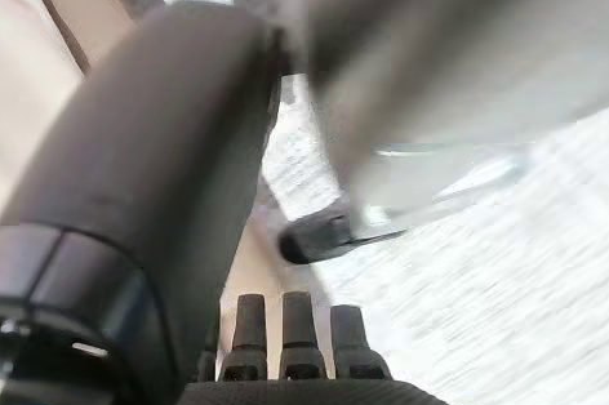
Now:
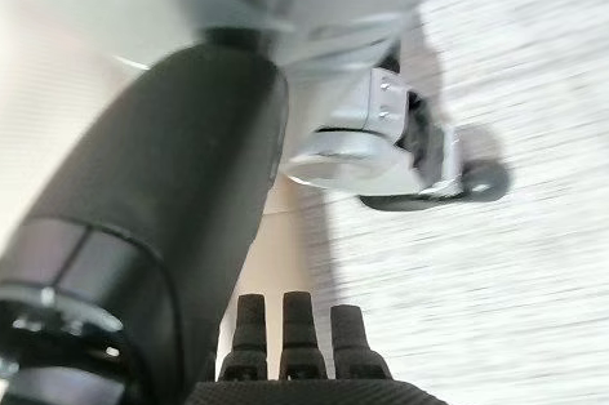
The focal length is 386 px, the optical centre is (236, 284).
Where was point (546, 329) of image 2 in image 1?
[571, 294]
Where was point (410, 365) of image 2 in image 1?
[462, 381]
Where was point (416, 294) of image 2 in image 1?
[433, 310]
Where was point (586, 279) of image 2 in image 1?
[582, 234]
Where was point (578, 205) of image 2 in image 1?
[539, 173]
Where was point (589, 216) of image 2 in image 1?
[553, 179]
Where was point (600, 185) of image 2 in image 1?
[549, 149]
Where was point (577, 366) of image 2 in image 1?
out of view
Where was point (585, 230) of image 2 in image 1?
[557, 192]
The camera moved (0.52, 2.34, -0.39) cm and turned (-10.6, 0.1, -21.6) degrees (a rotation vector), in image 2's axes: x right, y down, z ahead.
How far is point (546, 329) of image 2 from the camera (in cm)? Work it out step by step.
Same point in image 1: (571, 294)
Lens distortion: small
With the camera's turn undone = (571, 294) rotated by (10.6, -0.1, 21.6) degrees = (550, 345)
Shift in y = 345 - 329 = 16 px
Pixels from centre = 345 - 284 = 61 px
Depth = (focal length * move down - pixels from centre * move ahead) / shift = (386 * 2.34 - 61 * (-0.39)) / 16 = (903.24 - (-23.79)) / 16 = 927.03 / 16 = 57.9 cm
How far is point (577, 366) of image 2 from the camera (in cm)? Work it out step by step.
Same point in image 1: out of view, so can't triangulate
Depth by eye ≈ 59.0 cm
